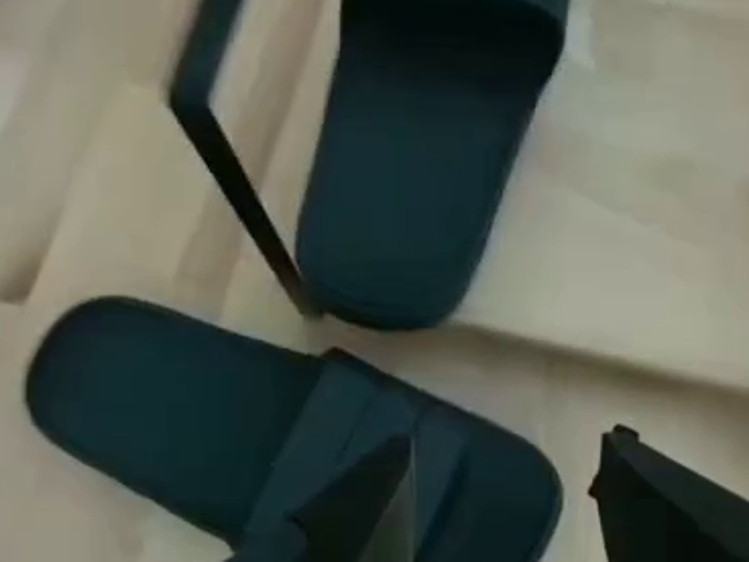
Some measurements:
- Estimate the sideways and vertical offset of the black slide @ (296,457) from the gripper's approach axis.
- The sideways and vertical offset from the gripper's axis to the black slide @ (296,457) is 7.1 cm left and 8.3 cm down.
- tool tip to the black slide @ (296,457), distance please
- The Euclidean distance from the gripper fingertips to the black slide @ (296,457) is 18.2 cm.
